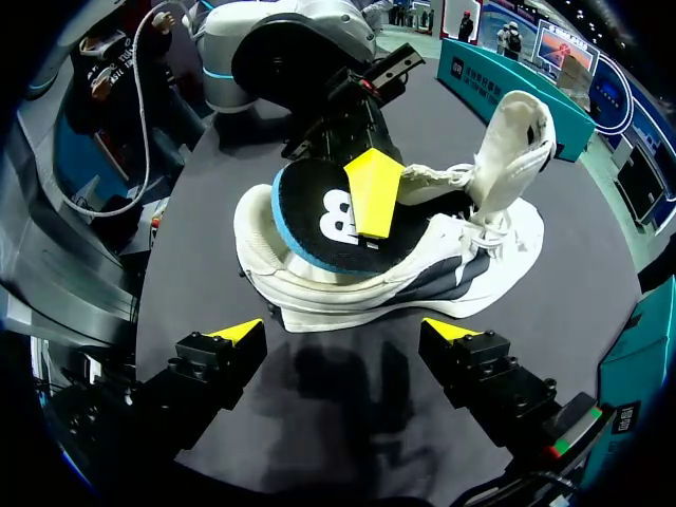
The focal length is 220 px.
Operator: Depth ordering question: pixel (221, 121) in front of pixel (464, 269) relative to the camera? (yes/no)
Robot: no
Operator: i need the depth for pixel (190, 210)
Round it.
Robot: around 26 cm
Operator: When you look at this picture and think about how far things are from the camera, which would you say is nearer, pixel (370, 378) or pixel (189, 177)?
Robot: pixel (370, 378)
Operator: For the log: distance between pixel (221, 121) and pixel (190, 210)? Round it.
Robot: around 26 cm
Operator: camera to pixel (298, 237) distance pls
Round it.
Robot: around 9 cm
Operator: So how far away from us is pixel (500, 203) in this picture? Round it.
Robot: around 9 cm
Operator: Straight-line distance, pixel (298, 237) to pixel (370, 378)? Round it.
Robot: around 14 cm
